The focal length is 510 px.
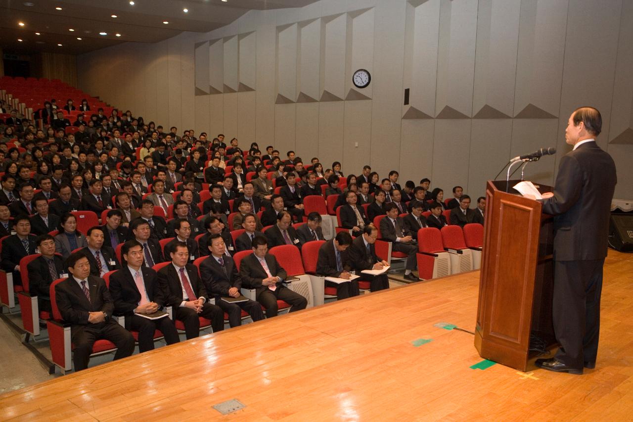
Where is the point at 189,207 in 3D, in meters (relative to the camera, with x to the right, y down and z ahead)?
(-1.62, -0.04, 6.47)

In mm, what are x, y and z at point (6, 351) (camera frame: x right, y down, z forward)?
(-2307, 1050, 3762)

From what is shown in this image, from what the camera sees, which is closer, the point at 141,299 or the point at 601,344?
the point at 601,344

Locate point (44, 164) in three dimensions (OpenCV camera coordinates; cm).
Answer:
(-419, -71, 779)

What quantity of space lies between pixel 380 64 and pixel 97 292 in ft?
24.9

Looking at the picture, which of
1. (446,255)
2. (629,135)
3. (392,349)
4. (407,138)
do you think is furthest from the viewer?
(407,138)

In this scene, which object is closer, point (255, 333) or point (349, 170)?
point (255, 333)

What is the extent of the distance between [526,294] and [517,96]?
21.5 ft

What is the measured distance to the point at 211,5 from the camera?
11.3 meters

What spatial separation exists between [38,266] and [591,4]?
7.51 m

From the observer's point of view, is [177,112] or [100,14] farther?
[177,112]

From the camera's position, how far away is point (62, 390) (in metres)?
2.23

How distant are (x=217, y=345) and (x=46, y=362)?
166 cm

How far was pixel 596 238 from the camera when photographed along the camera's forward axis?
2.12 m

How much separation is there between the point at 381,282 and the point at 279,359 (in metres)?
2.60

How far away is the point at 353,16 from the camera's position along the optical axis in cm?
1017

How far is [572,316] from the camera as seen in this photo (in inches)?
85.4

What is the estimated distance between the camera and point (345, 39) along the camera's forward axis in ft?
33.7

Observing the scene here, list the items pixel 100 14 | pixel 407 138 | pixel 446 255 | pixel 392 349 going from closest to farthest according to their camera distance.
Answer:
pixel 392 349
pixel 446 255
pixel 407 138
pixel 100 14

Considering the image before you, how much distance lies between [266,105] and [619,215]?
847 cm

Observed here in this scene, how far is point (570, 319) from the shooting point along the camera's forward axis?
7.13 feet

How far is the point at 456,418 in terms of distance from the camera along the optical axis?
1.98 m

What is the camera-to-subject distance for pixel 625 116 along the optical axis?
684 centimetres
